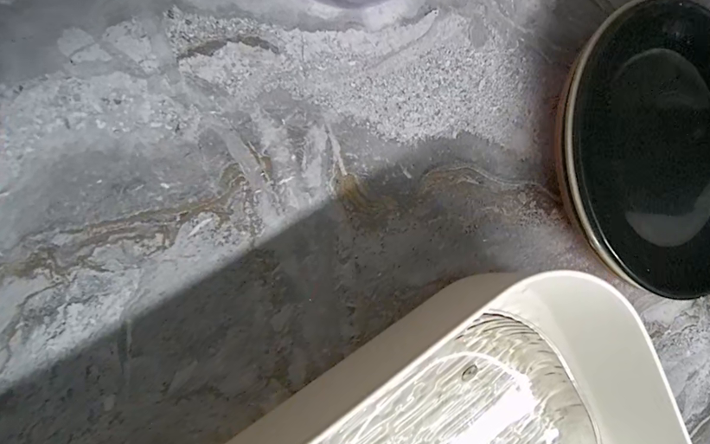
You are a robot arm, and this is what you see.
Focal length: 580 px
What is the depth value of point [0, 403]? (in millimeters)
I'd estimate 252 millimeters.

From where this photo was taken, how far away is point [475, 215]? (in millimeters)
Approximately 292 millimeters.

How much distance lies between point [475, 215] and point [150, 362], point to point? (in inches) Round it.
About 6 inches, straight-line.

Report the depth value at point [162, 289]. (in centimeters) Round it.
Around 26 centimeters.

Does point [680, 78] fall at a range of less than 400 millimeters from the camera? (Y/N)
Y.

